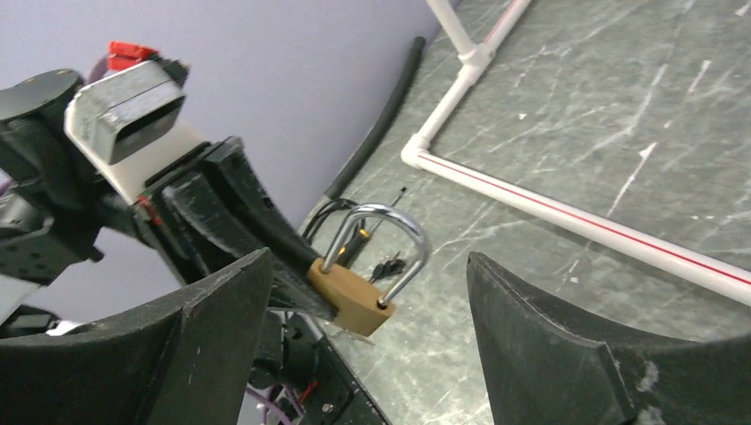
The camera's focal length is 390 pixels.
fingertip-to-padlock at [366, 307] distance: 94 millimeters
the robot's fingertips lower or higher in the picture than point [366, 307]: higher
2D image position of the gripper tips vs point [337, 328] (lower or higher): higher
